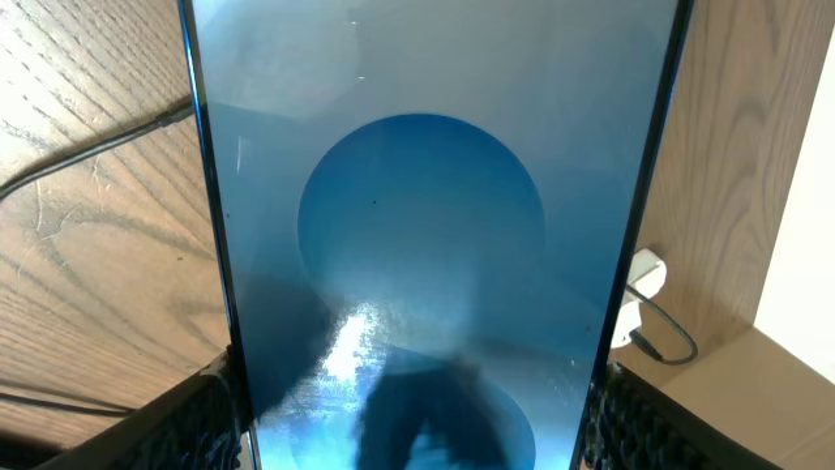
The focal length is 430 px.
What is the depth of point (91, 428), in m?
0.324
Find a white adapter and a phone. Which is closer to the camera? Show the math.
White adapter: at (647, 269), depth ≈ 44.8 cm
Phone: at (431, 129), depth ≈ 7.1 cm
Depths: 7.1 < 44.8
Closer: phone
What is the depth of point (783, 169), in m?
0.479
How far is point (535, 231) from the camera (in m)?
0.078
